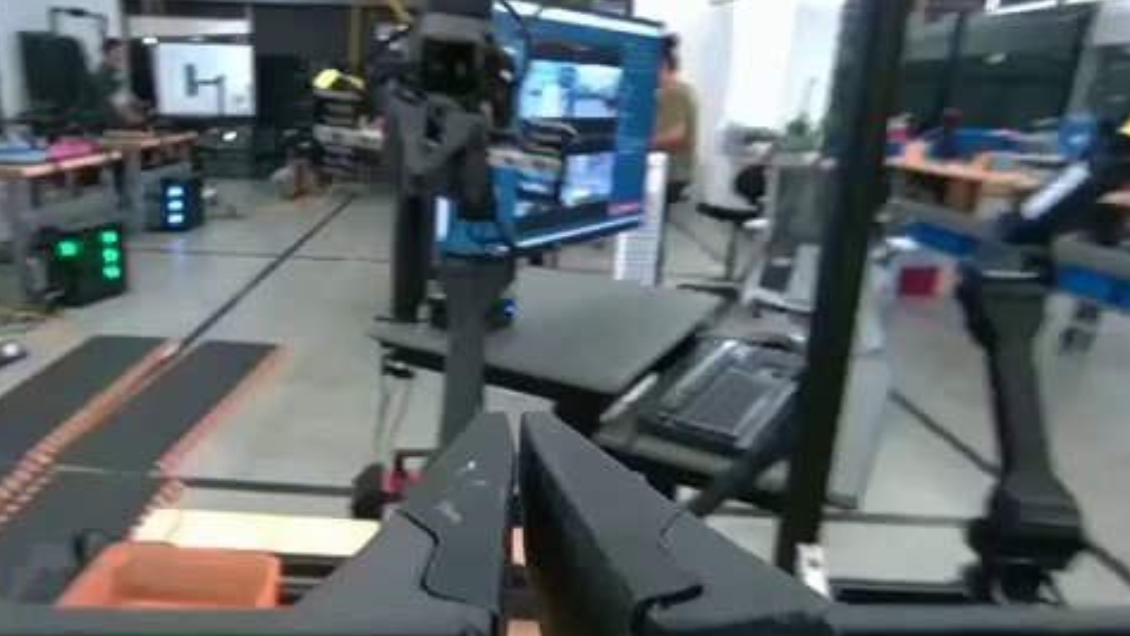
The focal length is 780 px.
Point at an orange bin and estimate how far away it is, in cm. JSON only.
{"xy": [151, 575], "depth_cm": 79.6}
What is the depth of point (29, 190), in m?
4.520
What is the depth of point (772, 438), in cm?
77.6
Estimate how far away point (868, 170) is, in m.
0.675
